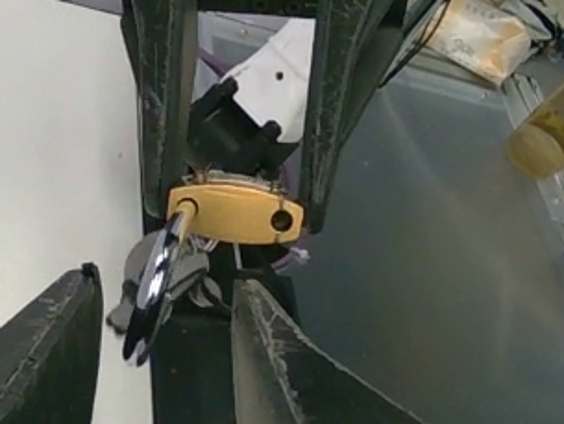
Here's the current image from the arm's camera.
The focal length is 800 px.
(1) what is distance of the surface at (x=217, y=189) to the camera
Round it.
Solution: 18 cm
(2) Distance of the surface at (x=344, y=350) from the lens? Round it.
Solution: 71 cm
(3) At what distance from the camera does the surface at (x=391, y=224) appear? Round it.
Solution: 83 cm
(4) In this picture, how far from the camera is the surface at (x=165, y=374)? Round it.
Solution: 61 cm
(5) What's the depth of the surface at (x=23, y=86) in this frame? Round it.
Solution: 71 cm
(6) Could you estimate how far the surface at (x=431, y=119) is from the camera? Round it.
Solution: 98 cm
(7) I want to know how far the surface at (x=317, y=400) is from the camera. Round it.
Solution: 9 cm
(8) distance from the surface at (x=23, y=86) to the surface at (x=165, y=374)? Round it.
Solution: 30 cm
